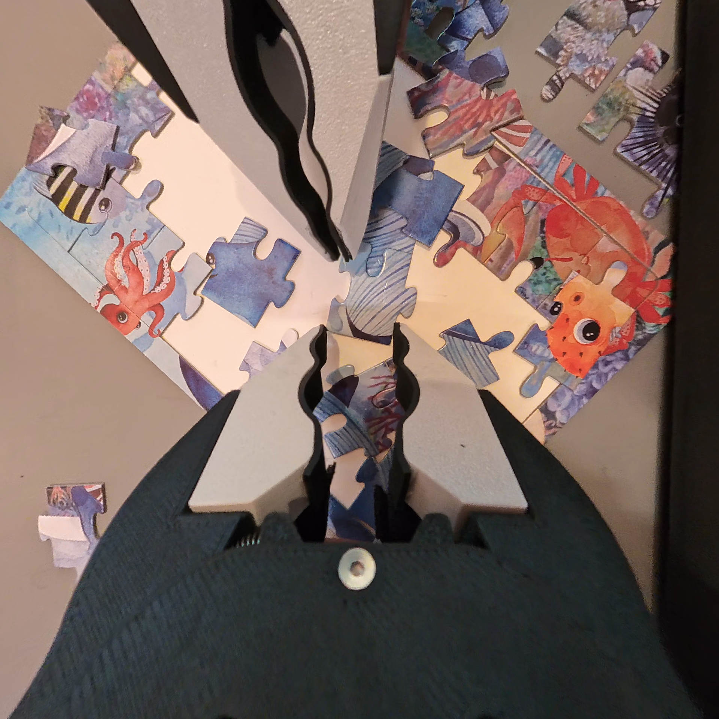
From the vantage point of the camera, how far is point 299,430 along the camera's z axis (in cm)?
8.0

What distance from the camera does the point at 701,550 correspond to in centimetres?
13.2

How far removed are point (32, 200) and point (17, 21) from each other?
94 mm

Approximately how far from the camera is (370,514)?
0.157m

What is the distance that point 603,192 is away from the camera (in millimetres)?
144

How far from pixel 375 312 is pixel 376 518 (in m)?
0.107

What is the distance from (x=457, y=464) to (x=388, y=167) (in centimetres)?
14.5

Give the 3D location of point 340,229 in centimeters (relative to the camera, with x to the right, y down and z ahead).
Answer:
(-0.7, -4.9, 11.5)

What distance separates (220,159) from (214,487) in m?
0.165

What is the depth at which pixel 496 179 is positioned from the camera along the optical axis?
14.7 centimetres

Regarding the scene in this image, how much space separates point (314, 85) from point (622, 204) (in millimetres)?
150

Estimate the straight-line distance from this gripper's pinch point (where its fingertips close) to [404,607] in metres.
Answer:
0.119

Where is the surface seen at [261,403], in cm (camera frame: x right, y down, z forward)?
(-2.9, 1.3, 8.9)

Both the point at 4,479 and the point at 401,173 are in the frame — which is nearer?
the point at 401,173

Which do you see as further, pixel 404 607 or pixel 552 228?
pixel 552 228

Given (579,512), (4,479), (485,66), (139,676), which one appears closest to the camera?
(139,676)

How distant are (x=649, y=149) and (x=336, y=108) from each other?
15.5cm

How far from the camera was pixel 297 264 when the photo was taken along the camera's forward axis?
0.156 m

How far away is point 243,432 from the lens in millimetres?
79

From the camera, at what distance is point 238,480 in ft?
0.220

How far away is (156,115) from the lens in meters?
0.157

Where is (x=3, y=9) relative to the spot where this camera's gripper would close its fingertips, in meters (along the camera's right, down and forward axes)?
(-0.191, -0.173, 0.010)

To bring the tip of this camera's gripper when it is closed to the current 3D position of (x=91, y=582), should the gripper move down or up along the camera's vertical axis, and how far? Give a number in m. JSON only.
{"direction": "down", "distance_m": 0.053}

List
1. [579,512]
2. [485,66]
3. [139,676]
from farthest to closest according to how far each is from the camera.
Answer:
[485,66] → [579,512] → [139,676]

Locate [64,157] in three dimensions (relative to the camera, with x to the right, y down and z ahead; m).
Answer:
(-0.158, -0.108, 0.161)

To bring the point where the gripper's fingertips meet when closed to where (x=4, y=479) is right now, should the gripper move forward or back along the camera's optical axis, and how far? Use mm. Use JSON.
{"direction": "forward", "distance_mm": 21}

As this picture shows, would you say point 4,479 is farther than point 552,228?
Yes
